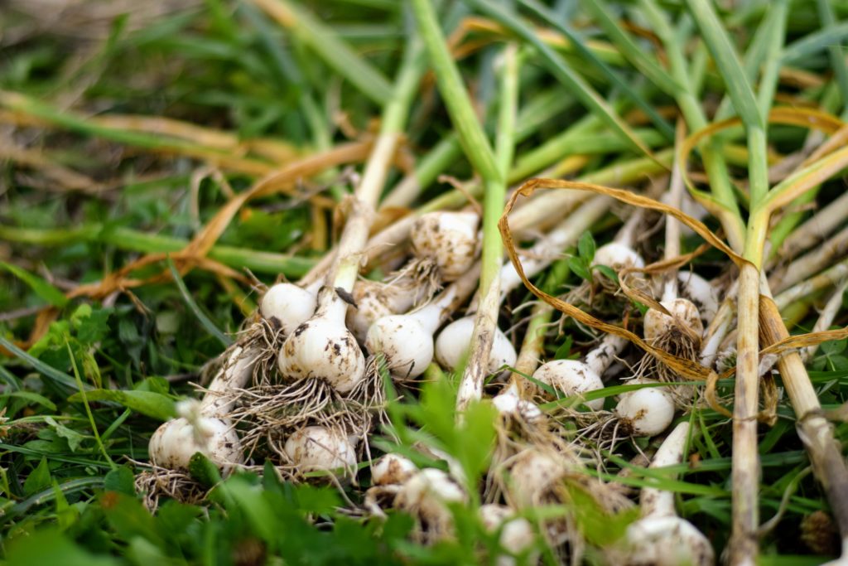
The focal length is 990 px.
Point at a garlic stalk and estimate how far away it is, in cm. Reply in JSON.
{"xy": [329, 316], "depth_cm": 43.2}
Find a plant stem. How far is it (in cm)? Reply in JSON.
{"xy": [492, 237], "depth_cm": 47.1}
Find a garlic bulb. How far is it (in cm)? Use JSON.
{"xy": [206, 421], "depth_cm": 41.0}
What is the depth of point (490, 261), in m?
0.46
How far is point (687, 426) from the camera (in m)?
0.41
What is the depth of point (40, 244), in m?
0.58
